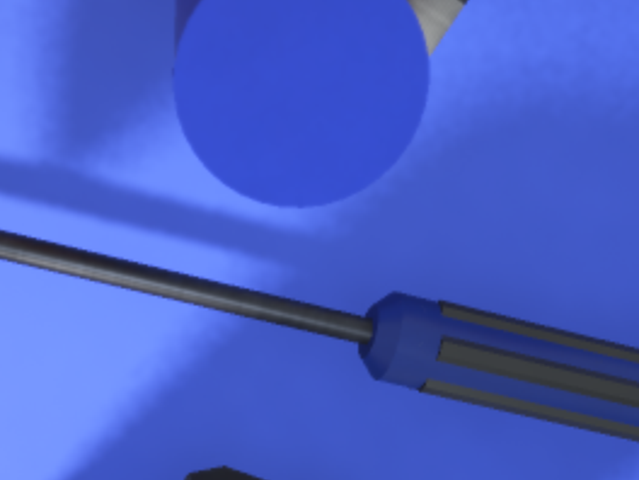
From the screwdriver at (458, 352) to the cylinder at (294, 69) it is 8.1 cm.
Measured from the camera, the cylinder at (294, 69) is 8.7 cm away.
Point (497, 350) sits 15.8 cm from the camera.
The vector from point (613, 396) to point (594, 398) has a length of 0.3 cm.
